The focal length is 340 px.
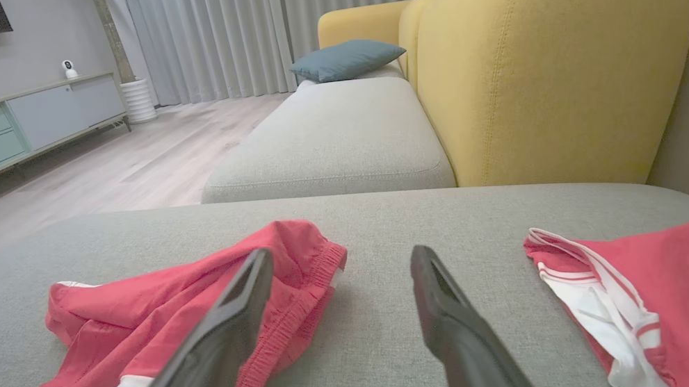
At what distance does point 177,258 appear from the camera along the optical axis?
40.7 cm

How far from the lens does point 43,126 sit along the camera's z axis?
2218 millimetres

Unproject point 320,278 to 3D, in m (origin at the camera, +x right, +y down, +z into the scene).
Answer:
(-0.019, 0.069, 0.268)

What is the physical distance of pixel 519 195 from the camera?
1.570ft

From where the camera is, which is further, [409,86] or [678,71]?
[409,86]

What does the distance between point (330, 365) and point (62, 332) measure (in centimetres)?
25.2

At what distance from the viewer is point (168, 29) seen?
146.92 inches

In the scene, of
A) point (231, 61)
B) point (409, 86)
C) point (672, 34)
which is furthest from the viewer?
point (231, 61)

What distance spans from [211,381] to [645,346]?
0.791 ft

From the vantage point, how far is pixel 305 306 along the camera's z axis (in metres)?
0.245

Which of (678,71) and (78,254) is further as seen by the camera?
(678,71)

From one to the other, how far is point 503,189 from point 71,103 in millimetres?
3017

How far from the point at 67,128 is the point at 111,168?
0.659 metres

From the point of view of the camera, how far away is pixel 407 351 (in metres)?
0.257

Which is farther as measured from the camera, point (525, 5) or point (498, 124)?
point (498, 124)

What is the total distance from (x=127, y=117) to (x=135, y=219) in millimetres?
3118

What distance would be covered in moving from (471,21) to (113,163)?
2.332m

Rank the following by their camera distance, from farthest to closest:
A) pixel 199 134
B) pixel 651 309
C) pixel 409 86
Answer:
1. pixel 199 134
2. pixel 409 86
3. pixel 651 309

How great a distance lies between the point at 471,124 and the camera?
64.7 centimetres

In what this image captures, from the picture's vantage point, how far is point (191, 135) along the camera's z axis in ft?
8.590

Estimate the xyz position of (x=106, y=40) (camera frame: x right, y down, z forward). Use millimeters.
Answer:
(-2227, -1433, 3253)

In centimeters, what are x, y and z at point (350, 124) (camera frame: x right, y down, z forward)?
(1.6, -18.0, 92.3)

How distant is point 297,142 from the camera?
832 millimetres
